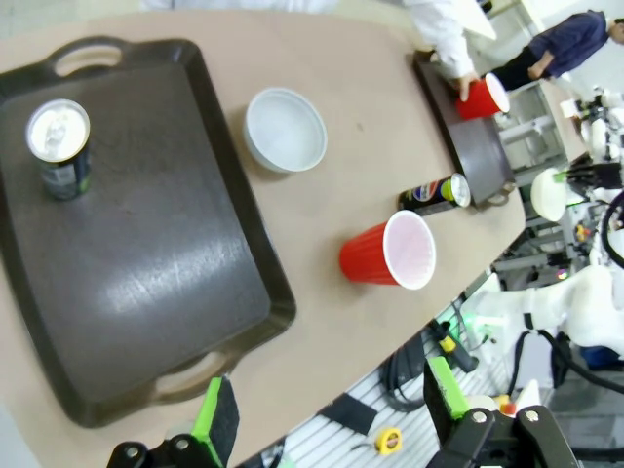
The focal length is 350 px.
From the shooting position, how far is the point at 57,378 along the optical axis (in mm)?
277

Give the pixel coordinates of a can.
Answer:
(436, 191)

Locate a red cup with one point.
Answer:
(390,253)

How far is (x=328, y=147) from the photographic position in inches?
21.38

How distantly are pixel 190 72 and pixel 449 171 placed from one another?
0.553 metres

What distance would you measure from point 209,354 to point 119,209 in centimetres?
19.5

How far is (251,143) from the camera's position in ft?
1.379

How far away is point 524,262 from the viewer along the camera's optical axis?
200.9 centimetres

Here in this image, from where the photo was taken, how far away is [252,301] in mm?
437

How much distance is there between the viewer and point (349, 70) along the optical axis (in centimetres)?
59.0

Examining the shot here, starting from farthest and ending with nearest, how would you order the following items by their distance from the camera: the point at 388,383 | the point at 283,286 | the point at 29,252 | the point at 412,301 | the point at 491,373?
the point at 491,373 → the point at 388,383 → the point at 412,301 → the point at 283,286 → the point at 29,252

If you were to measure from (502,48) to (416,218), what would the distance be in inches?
134.21

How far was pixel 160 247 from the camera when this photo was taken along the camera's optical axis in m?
0.374

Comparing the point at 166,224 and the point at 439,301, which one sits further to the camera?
the point at 439,301

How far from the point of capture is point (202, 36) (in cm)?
43.2

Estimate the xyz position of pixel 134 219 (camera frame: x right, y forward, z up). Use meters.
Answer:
(-0.187, 0.358, 0.024)

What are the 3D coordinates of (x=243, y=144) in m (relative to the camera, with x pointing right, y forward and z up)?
(-0.081, 0.452, 0.128)

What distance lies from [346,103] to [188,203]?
330mm
